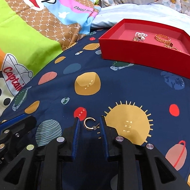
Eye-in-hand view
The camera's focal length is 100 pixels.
[request] Please report the distance between the lens and the navy bedsheet at <129, 86>.
[reply] Approximately 0.150 m
[request] Please report the distance between the lens and the cartoon-monkey quilt at <12, 40>.
[reply] Approximately 0.175 m
[request] Please report the distance between the lens and the surface at <52, 48>.
[reply] Approximately 0.263 m
[request] Please report the distance between the lens and the red tray at <150, 59>.
[reply] Approximately 0.153 m
